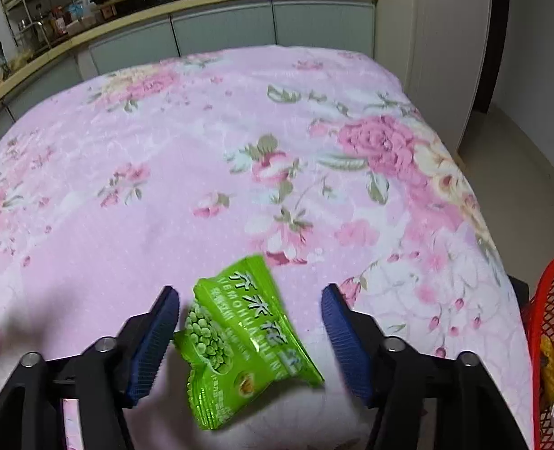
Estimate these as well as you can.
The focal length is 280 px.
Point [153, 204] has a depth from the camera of 16.9 centimetres.
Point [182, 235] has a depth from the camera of 15.2 centimetres.
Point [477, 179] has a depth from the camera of 112.1 centimetres.
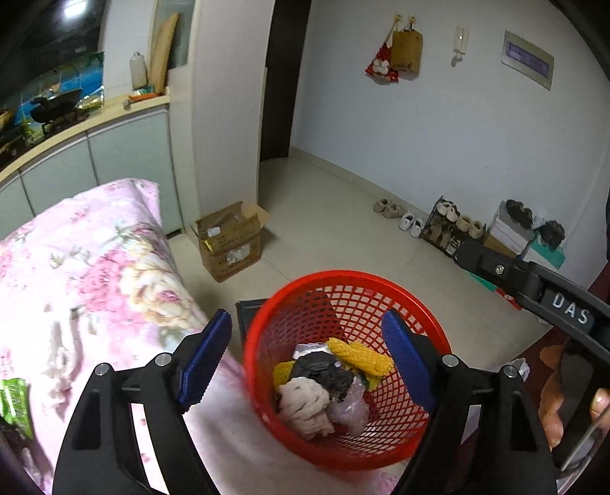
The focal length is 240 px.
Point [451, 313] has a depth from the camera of 105.3 centimetres.
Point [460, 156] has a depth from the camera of 123.6 centimetres.
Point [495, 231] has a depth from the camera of 111.3 centimetres.
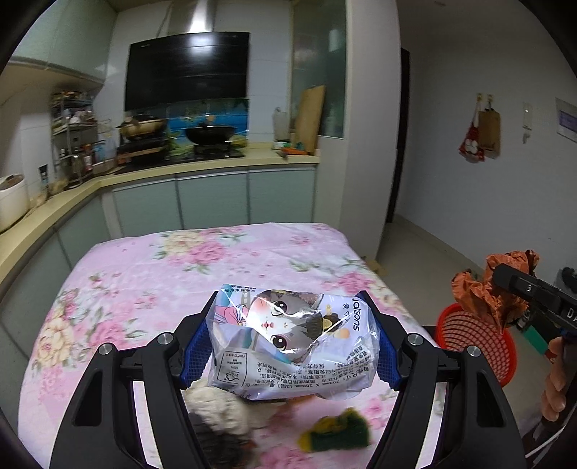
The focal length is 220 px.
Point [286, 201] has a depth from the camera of 120.8 centimetres.
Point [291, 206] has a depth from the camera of 123.4 centimetres.
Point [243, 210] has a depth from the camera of 114.2 centimetres.
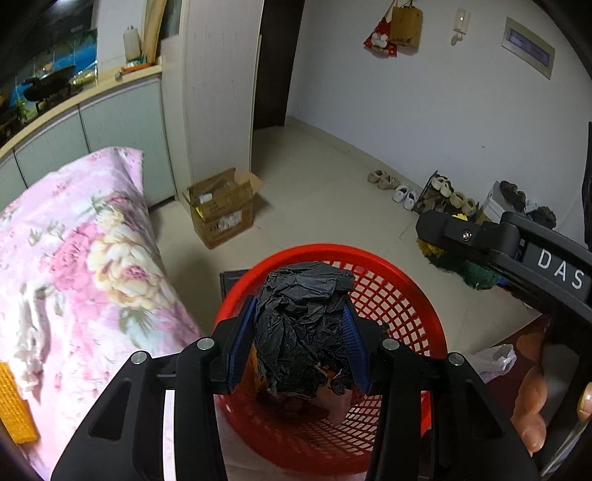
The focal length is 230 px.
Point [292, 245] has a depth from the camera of 107.7 centimetres.
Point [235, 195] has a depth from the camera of 91.7 centimetres.
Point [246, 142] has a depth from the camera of 94.8 centimetres.
